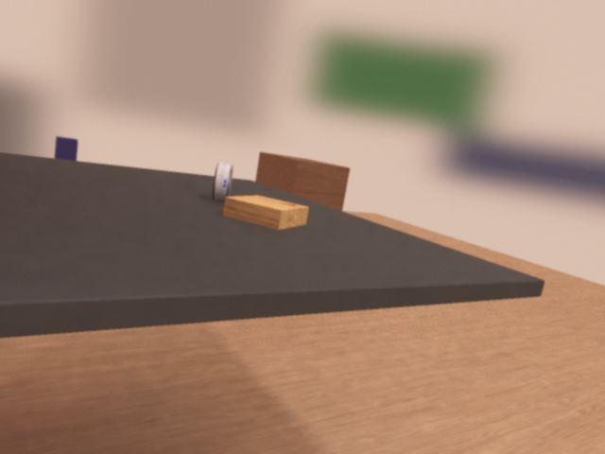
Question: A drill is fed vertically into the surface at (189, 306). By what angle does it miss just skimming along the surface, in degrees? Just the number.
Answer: 0

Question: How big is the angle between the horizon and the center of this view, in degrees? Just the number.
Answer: 10

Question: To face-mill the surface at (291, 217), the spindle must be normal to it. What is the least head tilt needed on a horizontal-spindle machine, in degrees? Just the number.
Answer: 0

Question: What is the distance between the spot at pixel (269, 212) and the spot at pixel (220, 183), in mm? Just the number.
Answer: 216

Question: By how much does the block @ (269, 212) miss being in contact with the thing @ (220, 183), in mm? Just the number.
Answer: 75

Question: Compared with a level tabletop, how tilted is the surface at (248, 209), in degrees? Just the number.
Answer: 90

